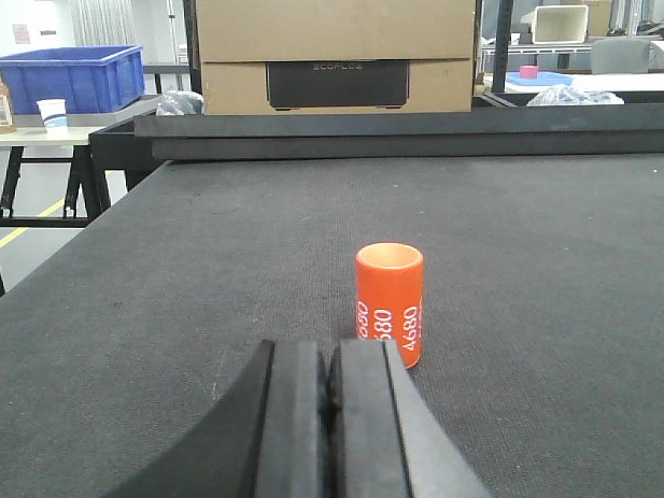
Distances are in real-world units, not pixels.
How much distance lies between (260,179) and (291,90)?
7.01 inches

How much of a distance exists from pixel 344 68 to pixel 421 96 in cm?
13.7

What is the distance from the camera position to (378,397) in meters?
0.090

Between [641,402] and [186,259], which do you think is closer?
[641,402]

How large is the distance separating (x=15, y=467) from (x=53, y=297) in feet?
0.697

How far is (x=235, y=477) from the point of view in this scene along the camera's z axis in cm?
7.2

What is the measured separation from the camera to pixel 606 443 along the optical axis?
1.002 ft

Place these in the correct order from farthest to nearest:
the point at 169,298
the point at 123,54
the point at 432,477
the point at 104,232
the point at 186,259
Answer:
the point at 123,54 → the point at 104,232 → the point at 186,259 → the point at 169,298 → the point at 432,477

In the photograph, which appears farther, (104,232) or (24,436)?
(104,232)

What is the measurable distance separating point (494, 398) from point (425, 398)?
4.2 cm

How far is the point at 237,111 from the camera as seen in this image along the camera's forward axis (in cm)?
89.8

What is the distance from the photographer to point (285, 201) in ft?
2.342

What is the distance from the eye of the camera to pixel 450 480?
0.241 feet

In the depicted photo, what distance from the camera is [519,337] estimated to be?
0.404 m

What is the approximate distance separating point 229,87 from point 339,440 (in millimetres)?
877

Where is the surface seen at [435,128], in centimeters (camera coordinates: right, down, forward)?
(17.2, -20.2, 89.2)

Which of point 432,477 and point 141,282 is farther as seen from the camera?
point 141,282

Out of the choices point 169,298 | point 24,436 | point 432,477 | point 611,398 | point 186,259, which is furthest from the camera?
point 186,259

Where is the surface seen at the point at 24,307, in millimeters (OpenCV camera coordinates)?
(-264, 50, 458)

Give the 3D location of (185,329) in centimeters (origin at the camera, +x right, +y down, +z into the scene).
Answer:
(-11.4, 6.3, 41.7)

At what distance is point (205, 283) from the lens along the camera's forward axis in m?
0.492

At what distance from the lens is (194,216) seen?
668 mm

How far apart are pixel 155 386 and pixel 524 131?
75.4 cm
